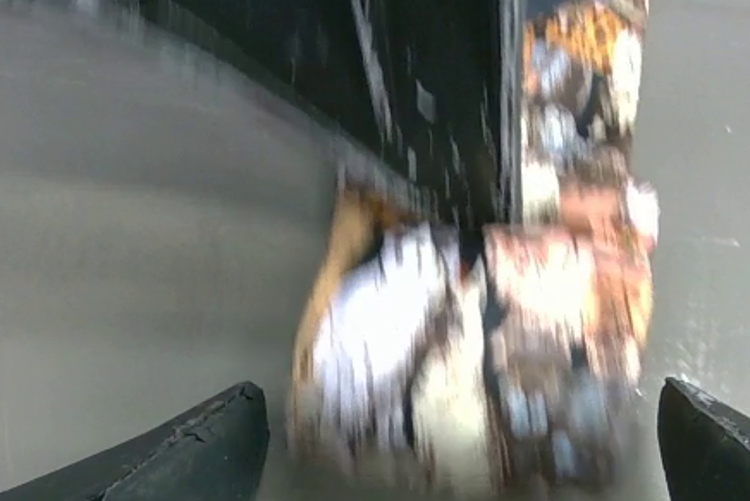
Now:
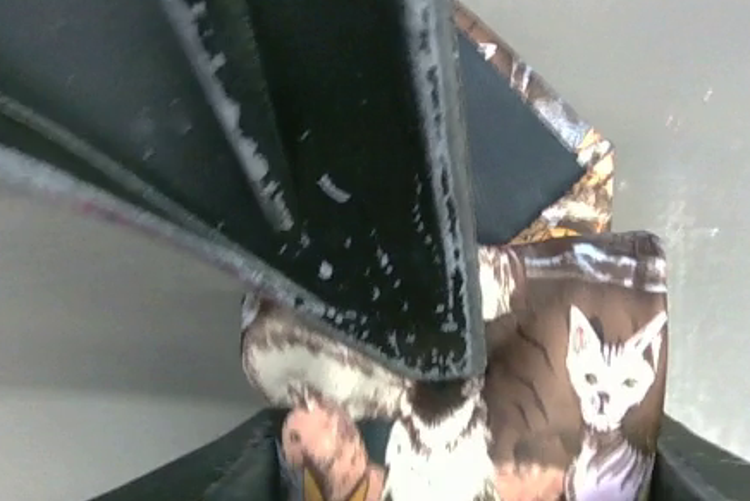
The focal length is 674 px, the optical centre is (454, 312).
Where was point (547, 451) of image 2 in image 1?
moved
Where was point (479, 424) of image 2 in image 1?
moved
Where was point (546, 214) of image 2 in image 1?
moved
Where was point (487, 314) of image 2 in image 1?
moved
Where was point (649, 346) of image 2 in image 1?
moved
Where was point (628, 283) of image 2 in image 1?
moved
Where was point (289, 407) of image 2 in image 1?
moved
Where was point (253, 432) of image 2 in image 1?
on the gripper
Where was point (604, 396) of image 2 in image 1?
moved
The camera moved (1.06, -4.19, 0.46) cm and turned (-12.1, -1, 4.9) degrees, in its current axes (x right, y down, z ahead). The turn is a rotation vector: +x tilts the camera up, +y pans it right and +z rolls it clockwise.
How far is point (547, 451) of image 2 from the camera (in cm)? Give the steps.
In image 1: it moved, so can't triangulate
Estimated depth ≈ 10.1 cm
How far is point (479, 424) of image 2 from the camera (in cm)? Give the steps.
In image 1: it moved, so can't triangulate
Estimated depth ≈ 10.3 cm
